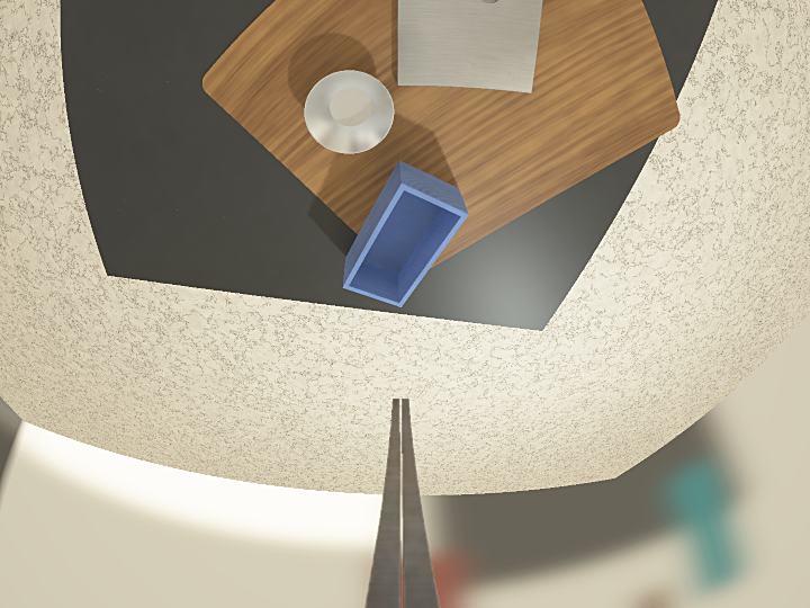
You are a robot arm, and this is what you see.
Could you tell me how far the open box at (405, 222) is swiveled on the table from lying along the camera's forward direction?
31°.
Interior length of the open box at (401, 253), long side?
13.7 cm.
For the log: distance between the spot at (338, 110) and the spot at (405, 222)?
15.3 cm.
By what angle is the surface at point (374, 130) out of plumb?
41°.
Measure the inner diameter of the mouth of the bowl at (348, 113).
8.3 cm.
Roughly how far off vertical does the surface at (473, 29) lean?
90°.
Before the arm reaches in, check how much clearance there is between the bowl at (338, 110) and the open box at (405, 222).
3.7 cm.
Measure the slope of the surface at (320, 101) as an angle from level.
48°.
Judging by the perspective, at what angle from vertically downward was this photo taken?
45°.
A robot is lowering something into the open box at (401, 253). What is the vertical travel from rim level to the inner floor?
5.1 cm.
